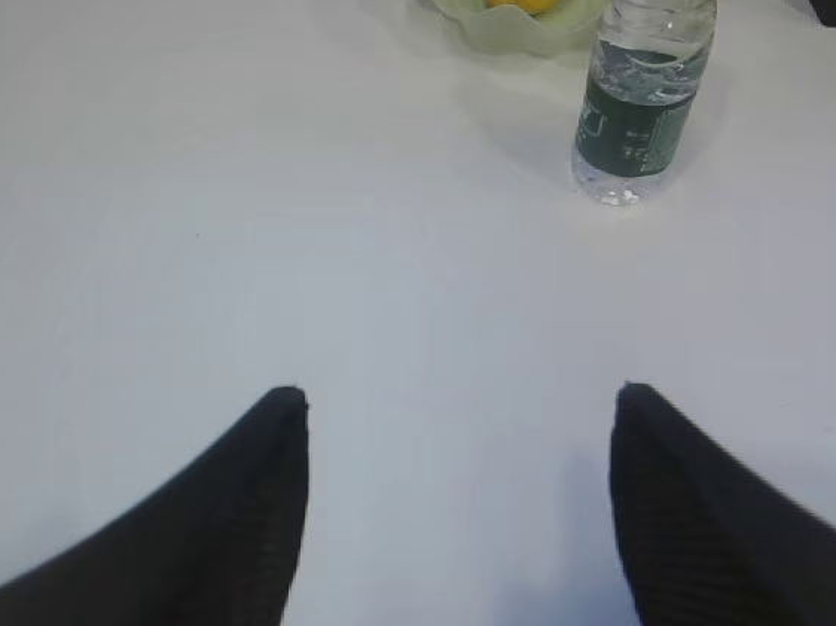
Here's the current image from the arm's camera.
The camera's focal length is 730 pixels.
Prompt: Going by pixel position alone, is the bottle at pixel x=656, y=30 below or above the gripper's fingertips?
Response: Above

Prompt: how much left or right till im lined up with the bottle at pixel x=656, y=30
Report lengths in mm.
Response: Right by 96 mm

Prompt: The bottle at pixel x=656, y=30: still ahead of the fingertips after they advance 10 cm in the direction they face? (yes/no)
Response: Yes

